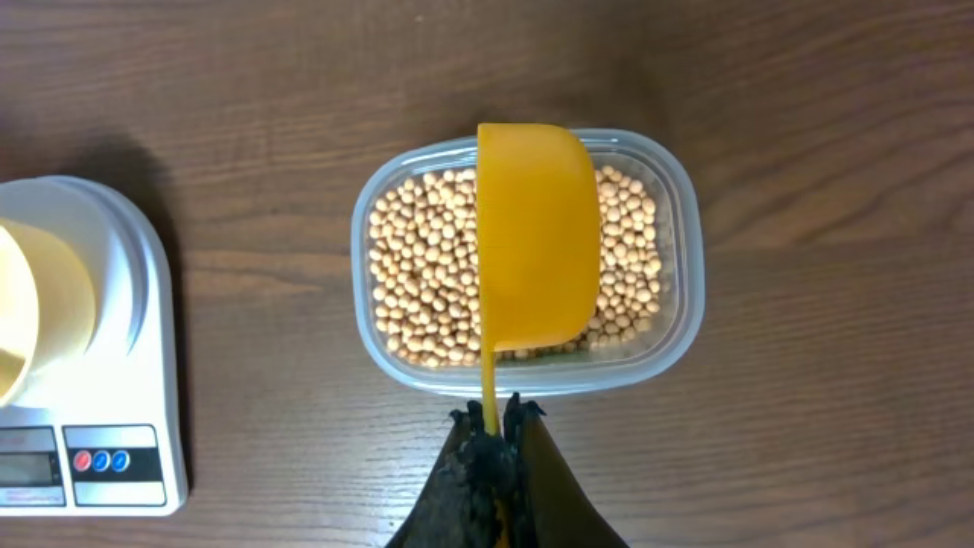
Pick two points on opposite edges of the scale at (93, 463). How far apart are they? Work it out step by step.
Actual size ≈ 21.5 cm
Edges: (94, 183), (94, 515)
Apparent size = 515 - 183 = 332 px
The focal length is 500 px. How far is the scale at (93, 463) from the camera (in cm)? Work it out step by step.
Distance = focal length · actual size / apparent size = 500 · 21.5 / 332 = 32.4 cm
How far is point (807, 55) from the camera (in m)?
0.278
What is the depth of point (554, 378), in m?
0.225
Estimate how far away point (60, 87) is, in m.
0.344
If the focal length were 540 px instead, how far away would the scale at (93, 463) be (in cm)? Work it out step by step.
Distance = focal length · actual size / apparent size = 540 · 21.5 / 332 = 35.0 cm
